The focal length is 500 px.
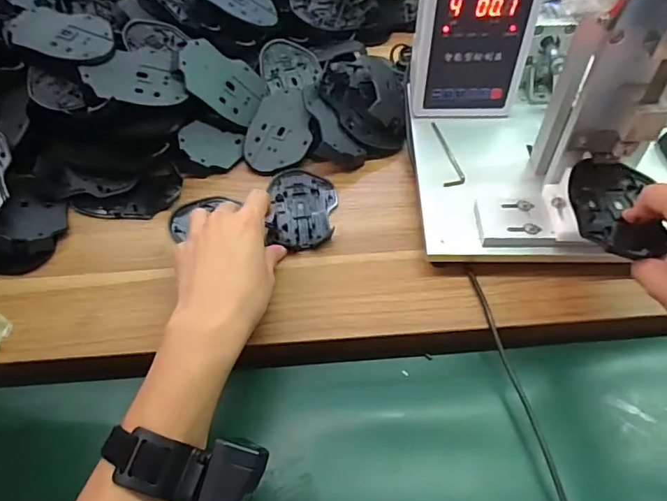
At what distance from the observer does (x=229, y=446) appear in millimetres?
307

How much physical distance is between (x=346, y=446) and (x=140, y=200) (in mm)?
334

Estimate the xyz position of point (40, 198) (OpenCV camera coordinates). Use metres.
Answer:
(-0.305, -0.053, 0.515)

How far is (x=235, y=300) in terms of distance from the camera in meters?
0.353

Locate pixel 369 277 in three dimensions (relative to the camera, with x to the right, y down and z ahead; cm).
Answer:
(3.3, 2.7, 46.0)

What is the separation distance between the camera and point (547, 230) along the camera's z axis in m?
0.442

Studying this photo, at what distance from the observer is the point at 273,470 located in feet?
1.189

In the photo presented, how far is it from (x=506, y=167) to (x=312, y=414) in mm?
315

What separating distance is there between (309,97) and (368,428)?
1.200 ft

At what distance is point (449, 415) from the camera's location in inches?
15.56

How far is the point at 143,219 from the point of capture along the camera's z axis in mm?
513

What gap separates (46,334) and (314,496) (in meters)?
0.264

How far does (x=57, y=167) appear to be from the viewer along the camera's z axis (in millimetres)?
533

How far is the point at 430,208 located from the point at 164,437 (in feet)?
1.018

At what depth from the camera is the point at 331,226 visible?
0.497 metres

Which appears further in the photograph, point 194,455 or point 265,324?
point 265,324

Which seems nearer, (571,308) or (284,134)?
(571,308)

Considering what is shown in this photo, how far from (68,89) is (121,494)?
431mm

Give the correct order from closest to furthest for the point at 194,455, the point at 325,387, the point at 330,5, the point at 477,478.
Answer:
1. the point at 194,455
2. the point at 477,478
3. the point at 325,387
4. the point at 330,5

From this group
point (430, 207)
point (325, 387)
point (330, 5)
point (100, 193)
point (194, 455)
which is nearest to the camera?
point (194, 455)

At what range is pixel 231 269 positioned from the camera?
0.368m

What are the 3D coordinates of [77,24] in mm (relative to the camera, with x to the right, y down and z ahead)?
(-280, -244, 563)
